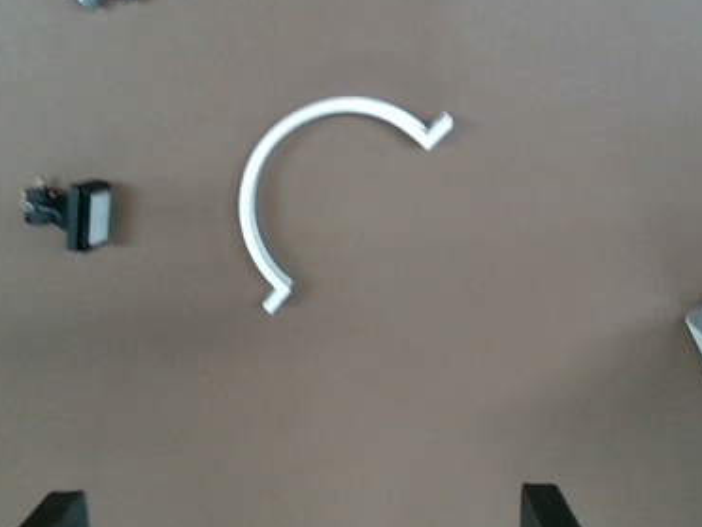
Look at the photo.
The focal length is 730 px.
The depth of the surface at (516, 431) is 602 millimetres.
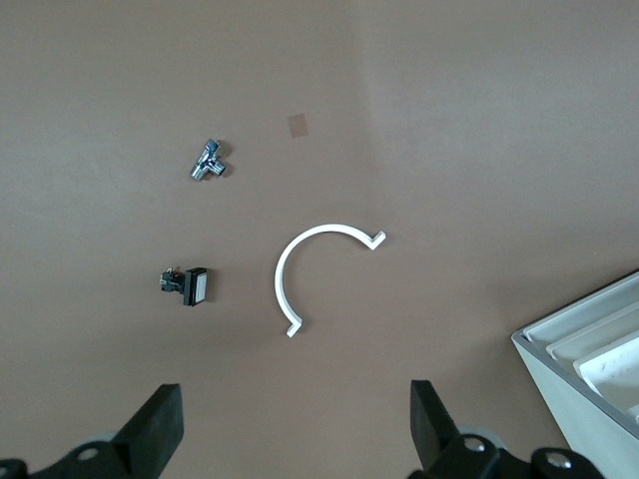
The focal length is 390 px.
The depth of the surface at (191, 236) is 559 millimetres.
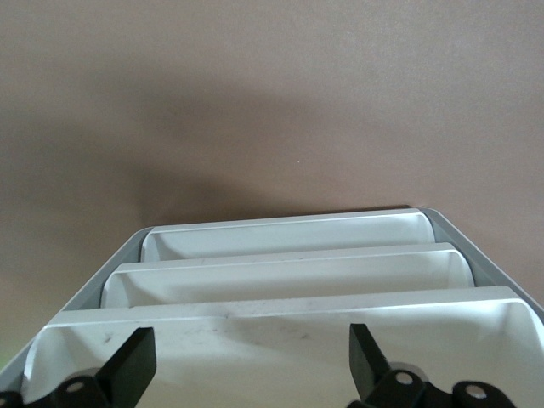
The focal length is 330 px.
The depth of the surface at (86, 43) is 260 millimetres.
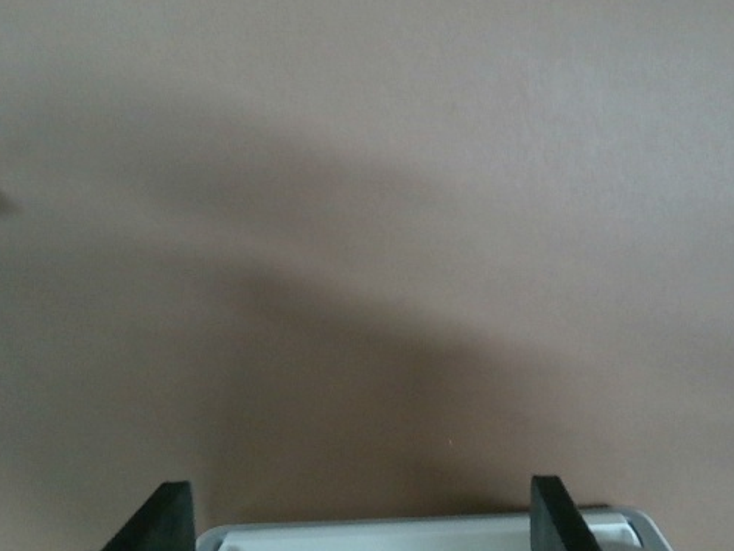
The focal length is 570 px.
The depth of the surface at (602, 205) is 313 millimetres.
